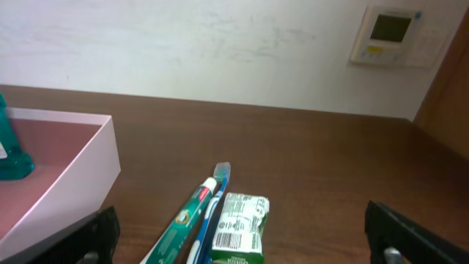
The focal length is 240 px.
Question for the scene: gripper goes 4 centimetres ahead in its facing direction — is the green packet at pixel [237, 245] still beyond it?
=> Yes
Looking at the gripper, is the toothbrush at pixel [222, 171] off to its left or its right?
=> left
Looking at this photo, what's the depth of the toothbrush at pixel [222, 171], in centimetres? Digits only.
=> 36.3
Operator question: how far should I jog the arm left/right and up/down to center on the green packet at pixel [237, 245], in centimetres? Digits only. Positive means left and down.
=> (-0.4, 13.0)
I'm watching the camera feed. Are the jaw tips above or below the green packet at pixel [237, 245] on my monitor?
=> Above
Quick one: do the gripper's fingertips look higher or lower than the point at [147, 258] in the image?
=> Higher
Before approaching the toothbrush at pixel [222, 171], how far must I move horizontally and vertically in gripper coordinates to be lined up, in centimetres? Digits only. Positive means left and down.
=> (1.7, 13.5)
